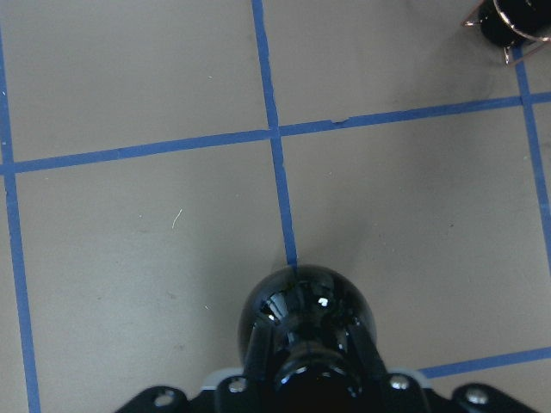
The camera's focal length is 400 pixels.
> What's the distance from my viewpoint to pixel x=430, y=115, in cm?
Estimated at 37.7 centimeters.
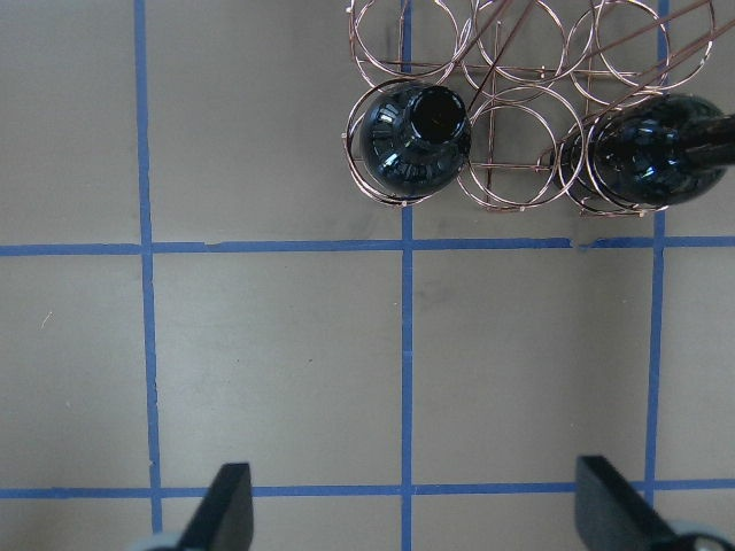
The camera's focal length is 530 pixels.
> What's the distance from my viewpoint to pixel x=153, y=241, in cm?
Estimated at 49.7 centimeters.
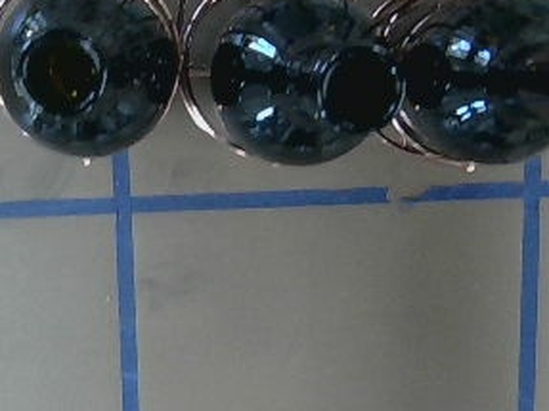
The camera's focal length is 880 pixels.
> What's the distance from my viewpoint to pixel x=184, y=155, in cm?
Estimated at 50.9 centimeters.
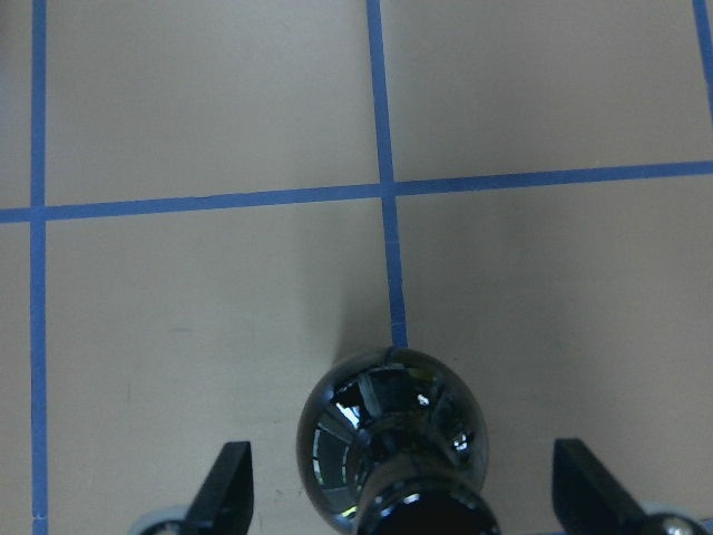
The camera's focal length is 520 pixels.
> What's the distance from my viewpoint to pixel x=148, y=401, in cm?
Estimated at 34.0 centimeters.
